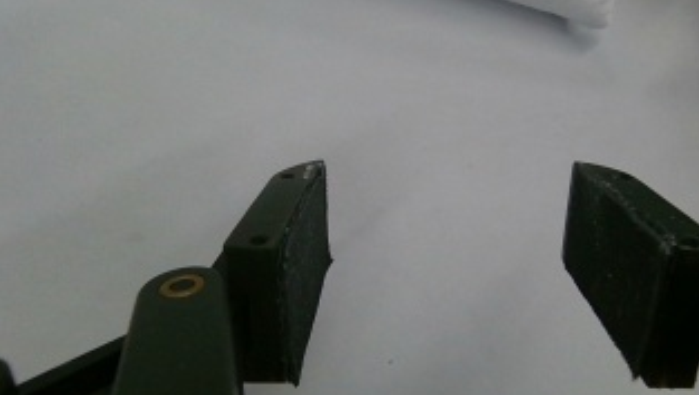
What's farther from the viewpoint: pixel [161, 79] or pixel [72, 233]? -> pixel [161, 79]
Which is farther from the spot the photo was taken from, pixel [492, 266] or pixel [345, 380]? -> pixel [492, 266]
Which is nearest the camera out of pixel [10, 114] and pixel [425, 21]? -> pixel [10, 114]
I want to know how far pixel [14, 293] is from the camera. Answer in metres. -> 0.129m
